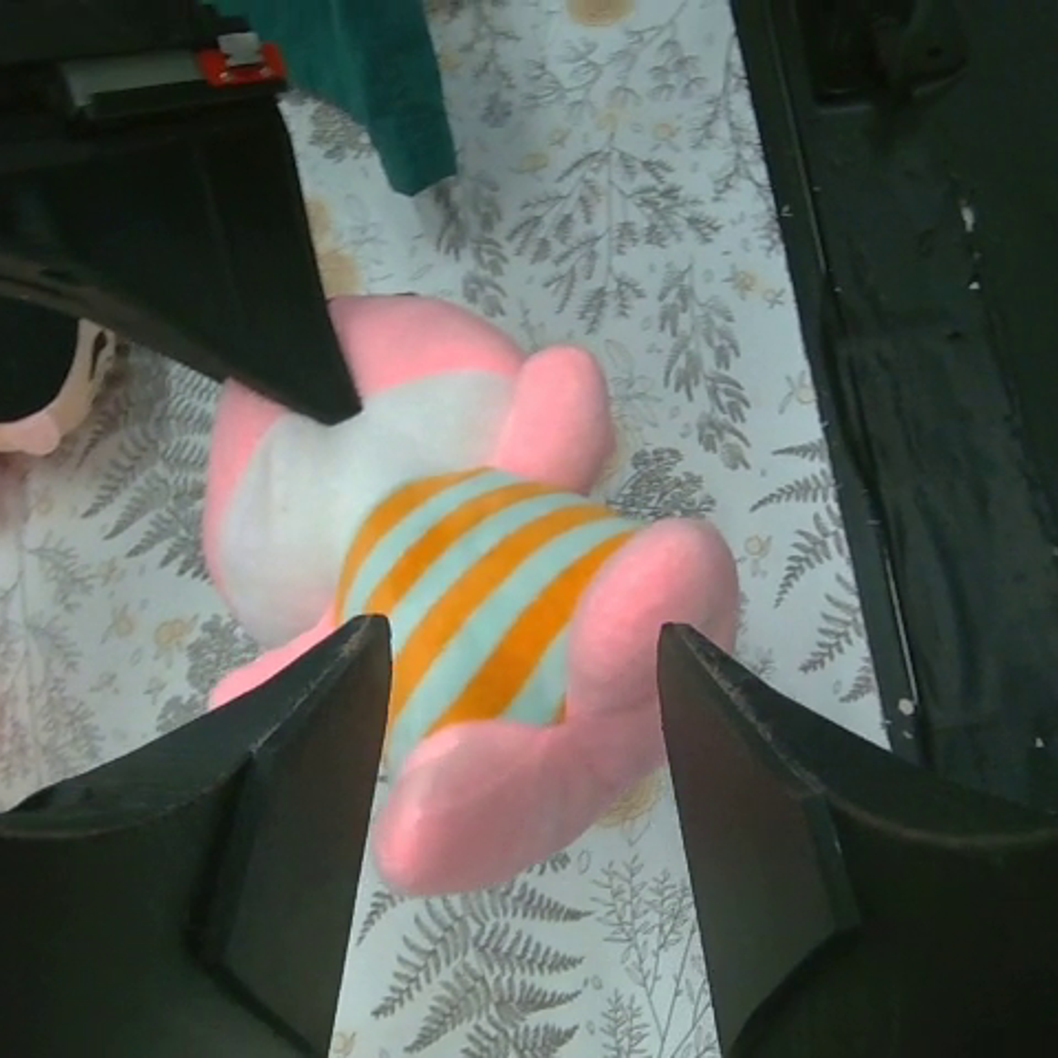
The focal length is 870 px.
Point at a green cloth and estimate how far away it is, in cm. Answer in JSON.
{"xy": [358, 54], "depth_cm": 35.7}
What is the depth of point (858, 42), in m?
0.423
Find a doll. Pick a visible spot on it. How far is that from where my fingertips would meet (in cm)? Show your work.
Where the fingertips would meet: pixel (521, 641), depth ≈ 14.9 cm
Doll: pixel (437, 512), depth ≈ 21.1 cm
Forward = object depth − fingertip depth = 21.1 − 14.9 = 6.2 cm
Right of the fingertips ≈ -2.1 cm
Down from the fingertips ≈ -2.4 cm
Distance = √(forward² + right² + down²) = √(6.2² + (-2.1)² + (-2.4)²) = 7.0 cm
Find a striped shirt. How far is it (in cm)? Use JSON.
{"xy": [481, 560], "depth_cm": 19.4}
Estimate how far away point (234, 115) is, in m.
0.203
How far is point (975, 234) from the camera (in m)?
0.388
